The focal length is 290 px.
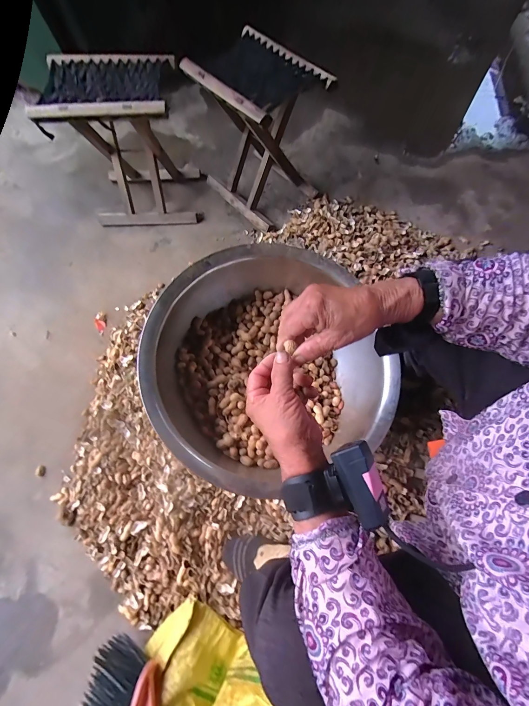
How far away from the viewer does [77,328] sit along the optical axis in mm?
825

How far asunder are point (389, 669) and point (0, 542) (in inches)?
33.11

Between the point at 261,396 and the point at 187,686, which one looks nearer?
the point at 261,396

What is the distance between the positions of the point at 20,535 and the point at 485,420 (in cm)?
93.0

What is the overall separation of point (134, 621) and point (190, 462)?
43.0cm

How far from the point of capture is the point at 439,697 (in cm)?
18.6

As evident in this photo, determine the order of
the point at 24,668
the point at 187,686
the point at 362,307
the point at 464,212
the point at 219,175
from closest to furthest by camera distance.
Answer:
the point at 362,307 → the point at 187,686 → the point at 24,668 → the point at 464,212 → the point at 219,175

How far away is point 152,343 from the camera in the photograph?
1.709ft

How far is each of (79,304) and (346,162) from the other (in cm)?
95.9

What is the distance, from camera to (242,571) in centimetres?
58.5

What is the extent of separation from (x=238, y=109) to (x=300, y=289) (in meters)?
0.420

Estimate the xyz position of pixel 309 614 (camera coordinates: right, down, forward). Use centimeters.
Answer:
(3.6, 20.9, 23.3)

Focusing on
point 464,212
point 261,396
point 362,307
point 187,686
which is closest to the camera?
point 362,307

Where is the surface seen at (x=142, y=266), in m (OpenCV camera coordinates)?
(-0.374, -0.266, 0.894)

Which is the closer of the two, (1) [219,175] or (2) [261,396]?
(2) [261,396]

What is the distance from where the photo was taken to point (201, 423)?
1.838ft

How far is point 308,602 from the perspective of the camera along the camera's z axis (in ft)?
0.775

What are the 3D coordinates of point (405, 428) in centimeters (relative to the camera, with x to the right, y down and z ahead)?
(32.0, 17.2, 66.2)

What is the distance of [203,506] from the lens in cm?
62.7

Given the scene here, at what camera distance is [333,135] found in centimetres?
106.2

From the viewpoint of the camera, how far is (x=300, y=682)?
23.2 centimetres

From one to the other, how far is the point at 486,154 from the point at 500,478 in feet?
3.466

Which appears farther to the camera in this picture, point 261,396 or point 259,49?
point 259,49
